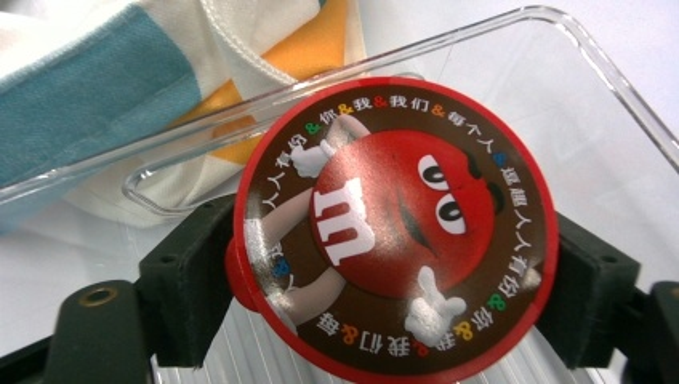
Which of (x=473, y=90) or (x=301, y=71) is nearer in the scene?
(x=301, y=71)

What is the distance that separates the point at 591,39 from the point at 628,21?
26 millimetres

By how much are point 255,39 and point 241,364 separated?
114 mm

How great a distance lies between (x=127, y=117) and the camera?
0.336ft

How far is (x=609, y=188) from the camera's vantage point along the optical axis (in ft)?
0.503

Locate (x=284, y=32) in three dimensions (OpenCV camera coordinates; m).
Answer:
(-0.019, -0.056, 0.123)

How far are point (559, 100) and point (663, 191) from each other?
0.195ft

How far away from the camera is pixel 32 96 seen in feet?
0.278

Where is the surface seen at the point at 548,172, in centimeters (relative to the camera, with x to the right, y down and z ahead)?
(9.5, -0.9, 15.6)

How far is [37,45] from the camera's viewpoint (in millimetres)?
118

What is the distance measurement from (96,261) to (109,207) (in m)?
0.024

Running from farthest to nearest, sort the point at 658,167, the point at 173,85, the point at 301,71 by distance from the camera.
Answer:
the point at 658,167 → the point at 301,71 → the point at 173,85

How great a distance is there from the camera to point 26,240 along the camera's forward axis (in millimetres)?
147

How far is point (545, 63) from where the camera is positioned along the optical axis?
0.580 feet

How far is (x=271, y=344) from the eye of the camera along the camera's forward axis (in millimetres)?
131

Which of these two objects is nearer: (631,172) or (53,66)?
(53,66)

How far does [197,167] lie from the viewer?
13.7 cm
